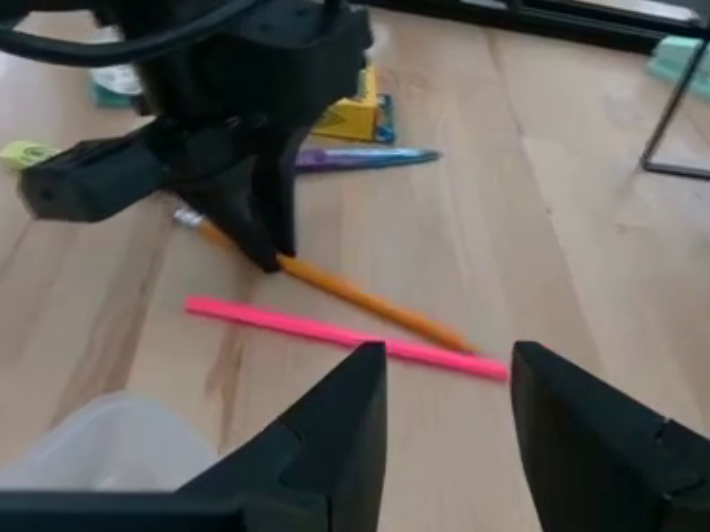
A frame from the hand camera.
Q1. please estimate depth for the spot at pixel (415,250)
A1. The camera is 361 millimeters from the spot at pixel (415,250).

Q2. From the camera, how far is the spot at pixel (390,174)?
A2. The camera is 412 millimeters from the spot at pixel (390,174).

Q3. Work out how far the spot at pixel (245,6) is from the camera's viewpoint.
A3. Somewhere near 232 millimeters.

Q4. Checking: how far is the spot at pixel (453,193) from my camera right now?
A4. Somewhere near 407 millimeters.

